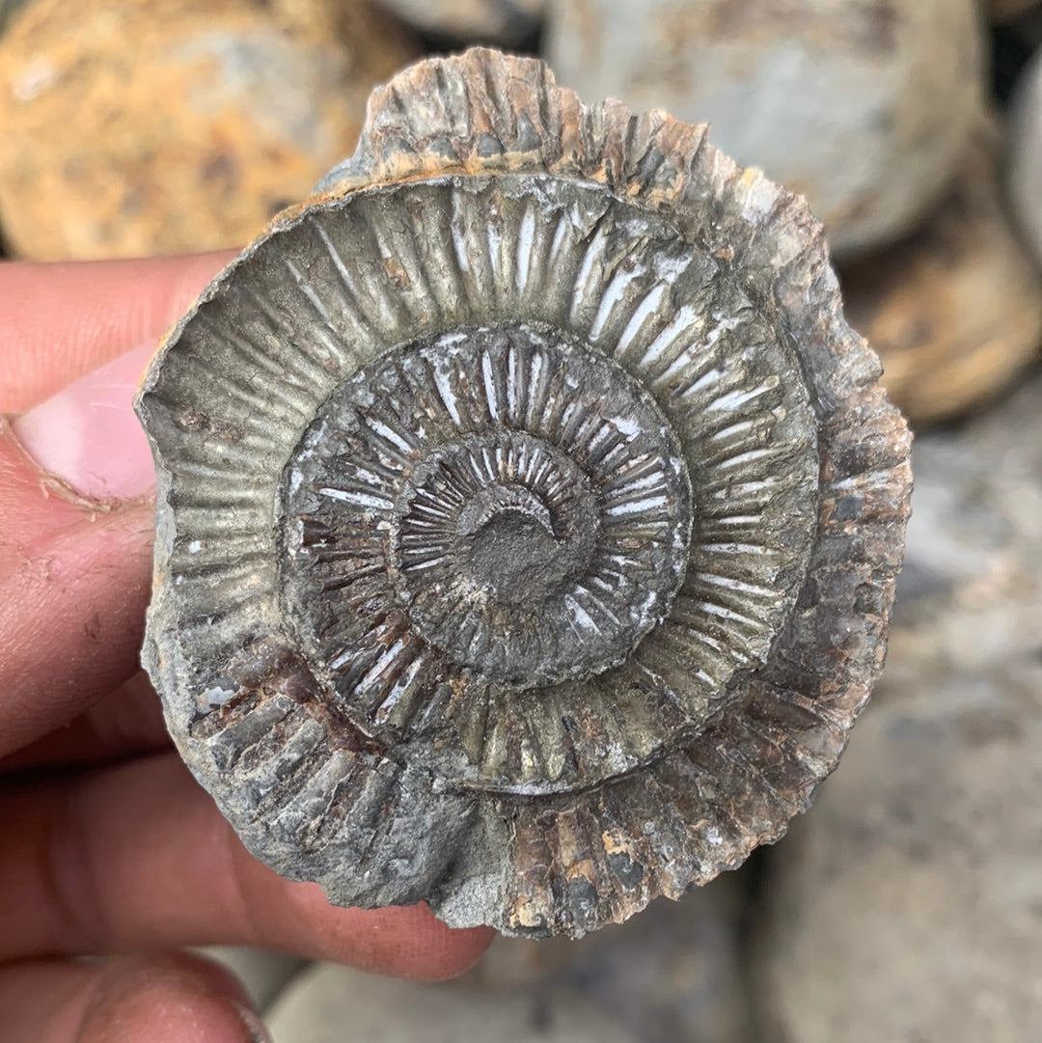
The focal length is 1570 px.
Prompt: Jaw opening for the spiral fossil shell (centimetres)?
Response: My estimate is 6.3 centimetres.

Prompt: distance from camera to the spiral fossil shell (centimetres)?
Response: I'd estimate 11.5 centimetres.

